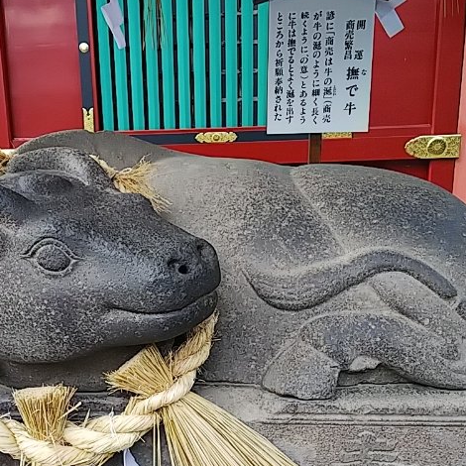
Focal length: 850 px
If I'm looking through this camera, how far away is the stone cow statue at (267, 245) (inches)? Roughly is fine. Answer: 56 inches
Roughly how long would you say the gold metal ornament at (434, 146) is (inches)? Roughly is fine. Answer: 10 inches
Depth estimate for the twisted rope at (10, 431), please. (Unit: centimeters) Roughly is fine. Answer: 133 centimeters
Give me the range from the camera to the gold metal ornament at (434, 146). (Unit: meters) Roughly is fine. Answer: 3.71 meters
